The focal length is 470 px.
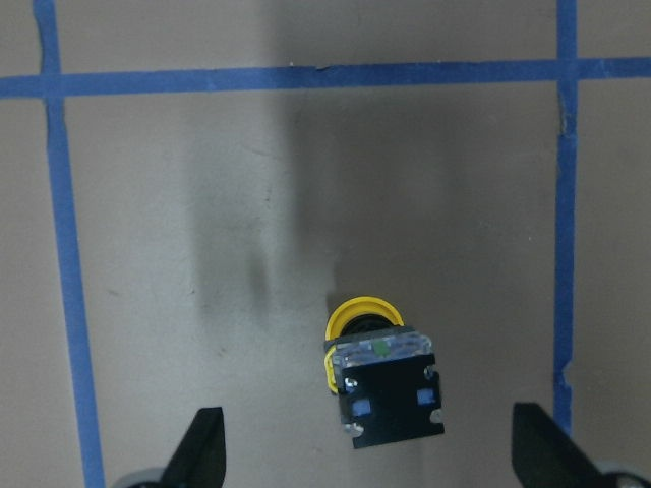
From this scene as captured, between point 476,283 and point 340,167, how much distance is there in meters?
0.090

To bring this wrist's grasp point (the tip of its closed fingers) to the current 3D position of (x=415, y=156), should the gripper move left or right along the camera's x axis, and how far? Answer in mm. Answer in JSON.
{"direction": "right", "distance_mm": 30}

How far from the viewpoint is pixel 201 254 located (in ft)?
0.748

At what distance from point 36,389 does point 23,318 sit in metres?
0.036

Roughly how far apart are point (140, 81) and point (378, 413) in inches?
6.93

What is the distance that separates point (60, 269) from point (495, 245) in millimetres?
212

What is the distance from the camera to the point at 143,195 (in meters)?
0.222

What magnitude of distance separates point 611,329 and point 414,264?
0.111 m

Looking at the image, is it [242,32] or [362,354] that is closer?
[362,354]

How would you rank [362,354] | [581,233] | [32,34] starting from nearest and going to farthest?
[362,354], [32,34], [581,233]

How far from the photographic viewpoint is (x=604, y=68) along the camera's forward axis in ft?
0.750

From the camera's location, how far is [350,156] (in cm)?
22.6

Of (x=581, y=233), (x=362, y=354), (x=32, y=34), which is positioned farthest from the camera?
(x=581, y=233)

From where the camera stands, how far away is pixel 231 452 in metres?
0.241

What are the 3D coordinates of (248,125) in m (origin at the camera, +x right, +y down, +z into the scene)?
(-0.037, -0.057, 0.221)

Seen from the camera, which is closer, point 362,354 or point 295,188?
point 362,354

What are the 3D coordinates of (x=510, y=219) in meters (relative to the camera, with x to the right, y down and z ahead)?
(0.090, -0.013, 0.235)

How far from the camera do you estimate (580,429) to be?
0.252m

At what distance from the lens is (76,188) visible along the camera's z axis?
0.220m

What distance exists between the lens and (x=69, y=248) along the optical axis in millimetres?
223

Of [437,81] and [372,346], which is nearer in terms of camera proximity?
[372,346]

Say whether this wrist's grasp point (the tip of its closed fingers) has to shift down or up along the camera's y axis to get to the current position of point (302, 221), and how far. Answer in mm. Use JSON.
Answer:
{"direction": "up", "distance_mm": 70}

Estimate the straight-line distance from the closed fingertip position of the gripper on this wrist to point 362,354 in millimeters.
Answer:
20

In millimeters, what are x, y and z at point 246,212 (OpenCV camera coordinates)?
(-39, -16, 227)

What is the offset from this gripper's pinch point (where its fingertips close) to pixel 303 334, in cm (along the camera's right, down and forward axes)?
(-2.5, -1.3, 7.6)

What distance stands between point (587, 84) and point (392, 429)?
0.189 metres

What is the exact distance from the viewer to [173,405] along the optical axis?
0.774 ft
